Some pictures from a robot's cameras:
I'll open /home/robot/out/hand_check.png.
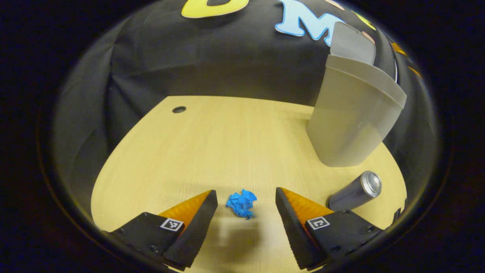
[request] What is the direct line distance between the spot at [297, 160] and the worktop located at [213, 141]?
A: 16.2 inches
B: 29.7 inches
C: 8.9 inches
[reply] C
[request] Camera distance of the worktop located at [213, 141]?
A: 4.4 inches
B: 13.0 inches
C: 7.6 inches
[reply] B
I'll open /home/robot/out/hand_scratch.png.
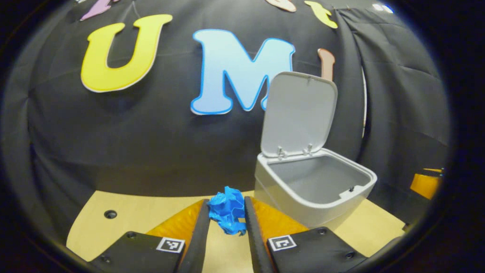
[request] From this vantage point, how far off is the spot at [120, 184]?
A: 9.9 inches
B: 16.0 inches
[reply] B
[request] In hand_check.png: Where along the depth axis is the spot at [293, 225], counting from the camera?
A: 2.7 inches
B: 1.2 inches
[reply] A
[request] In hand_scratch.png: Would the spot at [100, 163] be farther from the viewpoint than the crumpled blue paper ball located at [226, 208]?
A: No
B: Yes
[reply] B
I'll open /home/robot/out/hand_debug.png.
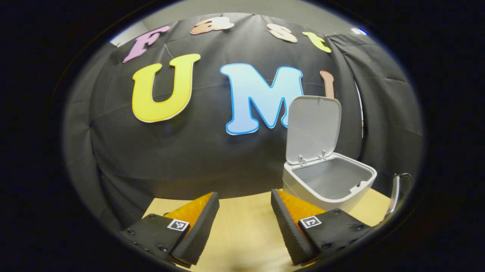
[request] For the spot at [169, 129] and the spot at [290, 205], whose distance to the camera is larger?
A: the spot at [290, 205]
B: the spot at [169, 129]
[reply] B
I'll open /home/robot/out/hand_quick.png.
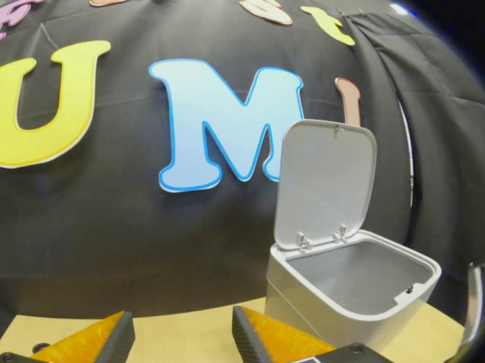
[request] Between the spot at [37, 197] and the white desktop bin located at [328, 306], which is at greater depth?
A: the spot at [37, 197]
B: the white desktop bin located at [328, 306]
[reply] A
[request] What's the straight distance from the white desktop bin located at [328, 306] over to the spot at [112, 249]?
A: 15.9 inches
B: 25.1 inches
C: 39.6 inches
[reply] A
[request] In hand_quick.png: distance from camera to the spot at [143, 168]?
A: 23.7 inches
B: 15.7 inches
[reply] B
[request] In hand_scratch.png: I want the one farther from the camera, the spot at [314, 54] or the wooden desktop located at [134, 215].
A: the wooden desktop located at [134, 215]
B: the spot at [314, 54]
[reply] B
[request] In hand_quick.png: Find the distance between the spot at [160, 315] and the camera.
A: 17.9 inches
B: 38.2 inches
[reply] A
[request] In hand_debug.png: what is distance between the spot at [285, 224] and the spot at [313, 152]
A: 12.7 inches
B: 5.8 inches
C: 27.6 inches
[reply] A
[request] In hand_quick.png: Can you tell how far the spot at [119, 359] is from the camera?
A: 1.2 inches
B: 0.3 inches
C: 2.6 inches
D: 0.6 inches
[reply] C
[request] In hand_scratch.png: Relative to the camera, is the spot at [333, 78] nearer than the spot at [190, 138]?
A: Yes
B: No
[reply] B
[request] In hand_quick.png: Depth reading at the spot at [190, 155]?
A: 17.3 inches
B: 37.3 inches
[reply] A
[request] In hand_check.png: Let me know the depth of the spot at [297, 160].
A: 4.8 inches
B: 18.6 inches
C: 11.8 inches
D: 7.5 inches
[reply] C
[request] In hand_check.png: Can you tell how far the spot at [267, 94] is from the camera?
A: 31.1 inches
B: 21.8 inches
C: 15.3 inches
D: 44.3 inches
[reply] B
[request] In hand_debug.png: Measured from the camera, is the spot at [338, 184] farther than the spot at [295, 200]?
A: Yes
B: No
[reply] A
